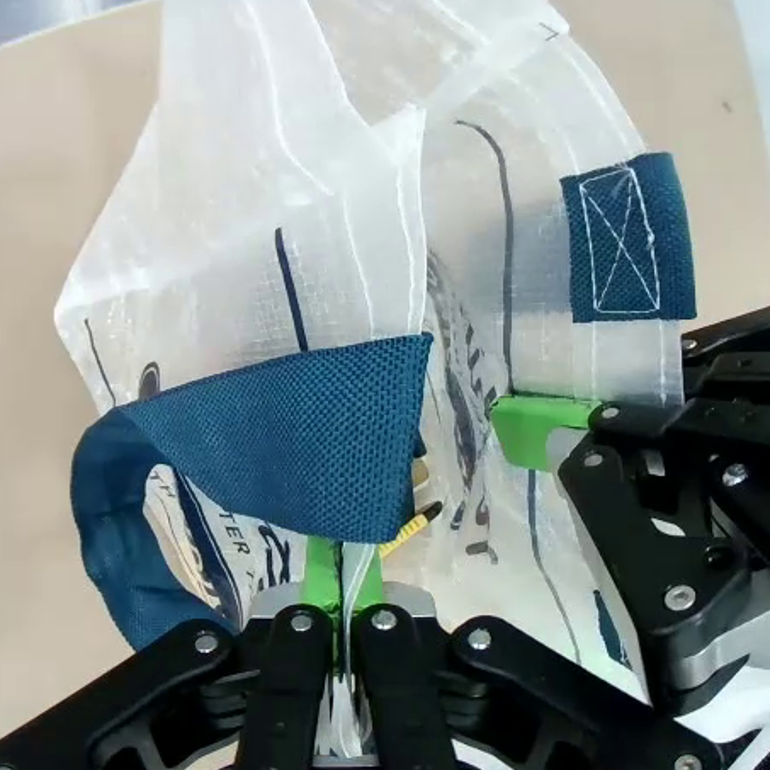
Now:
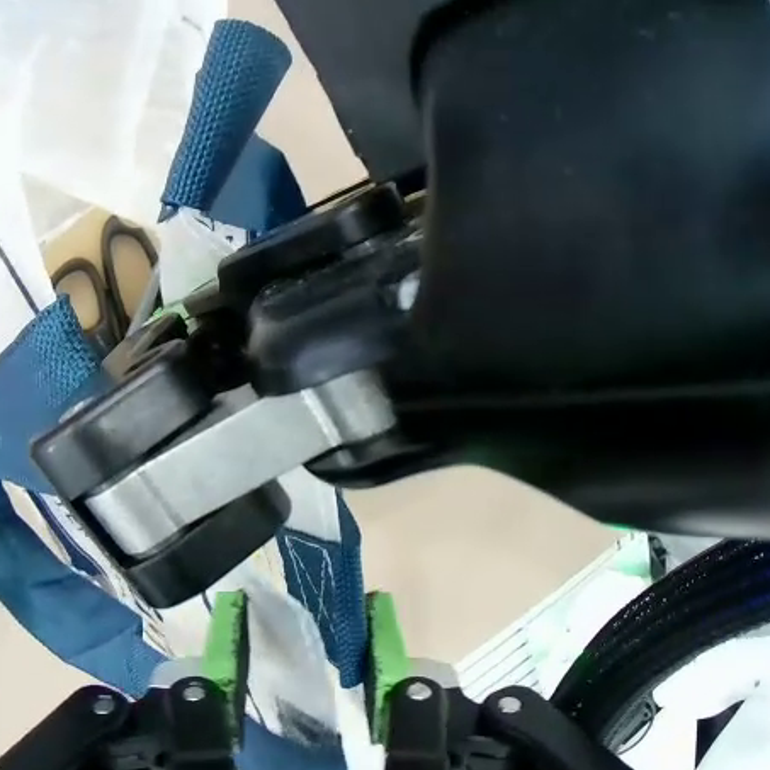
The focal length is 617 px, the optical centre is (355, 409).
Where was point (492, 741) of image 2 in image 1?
on the gripper
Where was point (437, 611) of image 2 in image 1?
hidden
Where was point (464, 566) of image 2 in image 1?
hidden
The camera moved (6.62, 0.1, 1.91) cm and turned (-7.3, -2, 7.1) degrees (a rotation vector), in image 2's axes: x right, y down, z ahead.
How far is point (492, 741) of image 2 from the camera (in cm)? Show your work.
Same point in image 1: it moves with the camera, so can't triangulate
Estimated depth ≈ 8.9 cm
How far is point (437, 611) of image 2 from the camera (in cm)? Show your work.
Same point in image 1: hidden, so can't triangulate
Estimated depth ≈ 52.2 cm
